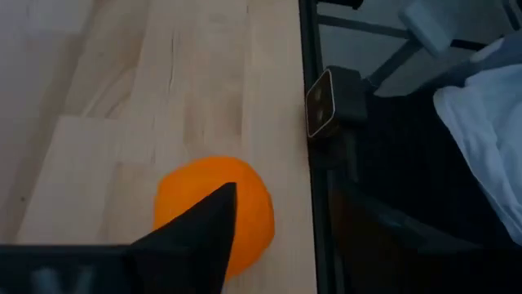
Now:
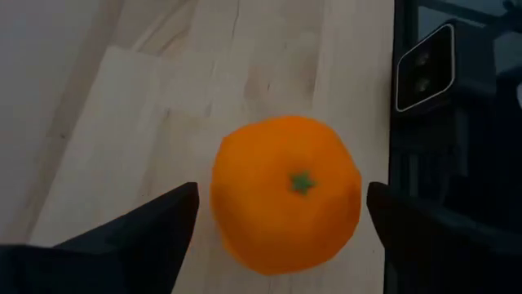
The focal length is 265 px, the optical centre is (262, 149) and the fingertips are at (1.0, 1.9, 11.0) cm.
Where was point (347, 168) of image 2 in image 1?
[258, 194]
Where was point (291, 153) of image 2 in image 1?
[211, 188]
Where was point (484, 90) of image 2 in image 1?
[359, 115]
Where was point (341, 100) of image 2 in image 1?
[265, 133]
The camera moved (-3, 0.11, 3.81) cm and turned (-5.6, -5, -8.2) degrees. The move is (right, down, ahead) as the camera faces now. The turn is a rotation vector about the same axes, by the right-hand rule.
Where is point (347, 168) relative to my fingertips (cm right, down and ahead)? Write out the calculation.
In image 1: (258, 194)
Lens distortion: small
Without the rotation = (258, 194) rotated by (5.6, 5, 8.2) degrees = (277, 168)
Disparity in x = 277 − 347 = -70 px
Pixels from centre = 277 − 262 = 15 px
Depth = (focal length × move right − pixels from centre × move ahead) ÷ disparity = (265 × (-3) − 15 × 3.81) ÷ (-70) = (-795 − 57.15) ÷ (-70) = -852.15 ÷ (-70) = 12.2 cm
Right of the camera = (x − centre x) × depth ÷ focal length = (347 − 262) × 12.2 ÷ 265 = 3.9 cm
Down from the camera = (y − centre y) × depth ÷ focal length = (168 − 149) × 12.2 ÷ 265 = 0.9 cm
Offset = (right, down, depth) − fingertips = (3.9, 0.9, 12.2) − (1.0, 1.9, 11.0) = (2.9, -1.0, 1.2) cm
Between the fingers? no
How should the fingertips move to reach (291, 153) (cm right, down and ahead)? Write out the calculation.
In image 1: (211, 188)
Lens distortion: small
Without the rotation = (211, 188) rotated by (5.6, 5, 8.2) degrees = (232, 156)
Disparity in x = 232 − 291 = -59 px
Pixels from centre = 232 − 262 = -30 px
Depth = (focal length × move right − pixels from centre × move ahead) ÷ disparity = (265 × (-3) − (-30) × 3.81) ÷ (-59) = (-795 − (-114.3)) ÷ (-59) = -680.7 ÷ (-59) = 11.5 cm
Right of the camera = (x − centre x) × depth ÷ focal length = (291 − 262) × 11.5 ÷ 265 = 1.3 cm
Down from the camera = (y − centre y) × depth ÷ focal length = (153 − 149) × 11.5 ÷ 265 = 0.2 cm
Offset = (right, down, depth) − fingertips = (1.3, 0.2, 11.5) − (1.0, 1.9, 11.0) = (0.3, -1.7, 0.5) cm
Between the fingers? maybe
